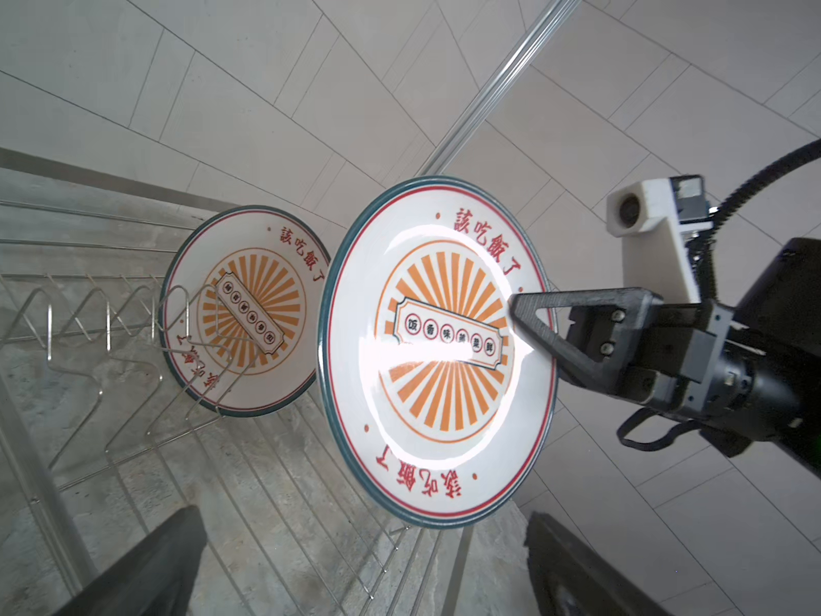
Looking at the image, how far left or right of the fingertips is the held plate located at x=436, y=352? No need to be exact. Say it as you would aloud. Right: forty-five millimetres.
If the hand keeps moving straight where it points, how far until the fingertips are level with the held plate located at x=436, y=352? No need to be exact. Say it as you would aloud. One hundred thirteen millimetres.
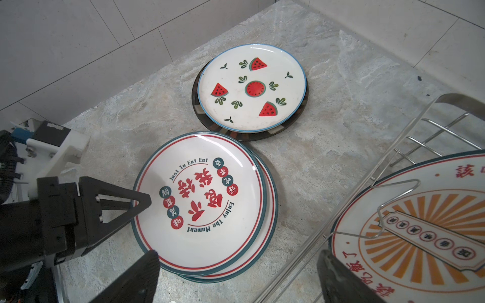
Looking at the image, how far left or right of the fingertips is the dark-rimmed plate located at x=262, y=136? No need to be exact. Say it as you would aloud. Right: fifty-one millimetres.
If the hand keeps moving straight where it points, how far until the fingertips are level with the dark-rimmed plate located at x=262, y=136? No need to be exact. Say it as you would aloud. Two hundred eleven millimetres.
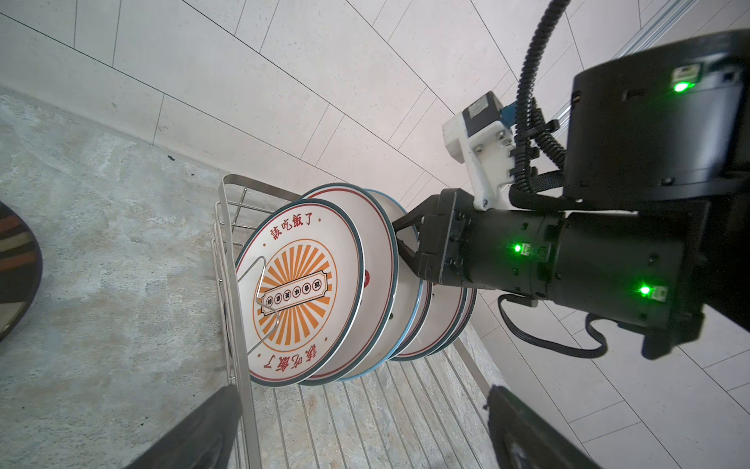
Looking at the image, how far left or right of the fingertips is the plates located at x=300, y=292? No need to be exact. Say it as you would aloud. Left: sixty-one millimetres.
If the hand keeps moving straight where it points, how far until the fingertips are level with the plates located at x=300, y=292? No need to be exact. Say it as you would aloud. One hundred sixty-three millimetres.
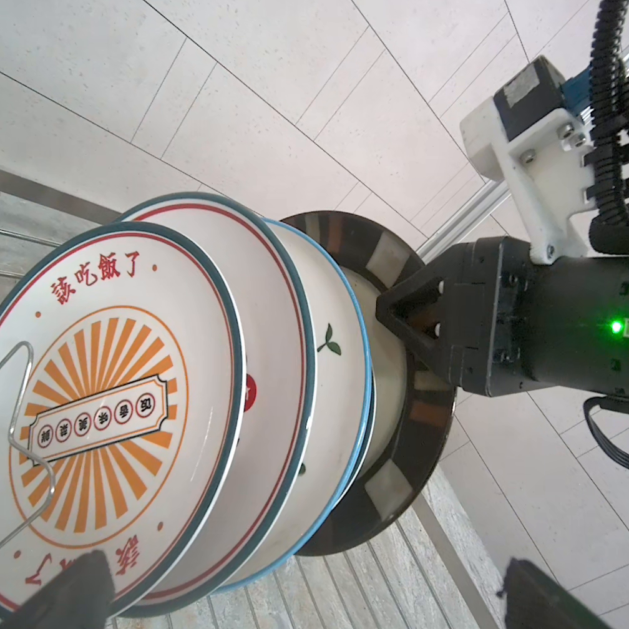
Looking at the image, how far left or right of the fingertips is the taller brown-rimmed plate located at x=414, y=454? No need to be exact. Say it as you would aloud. Right: sixty-eight millimetres.
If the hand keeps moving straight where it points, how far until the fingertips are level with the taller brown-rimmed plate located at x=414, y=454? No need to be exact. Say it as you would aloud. One hundred thirty-two millimetres.
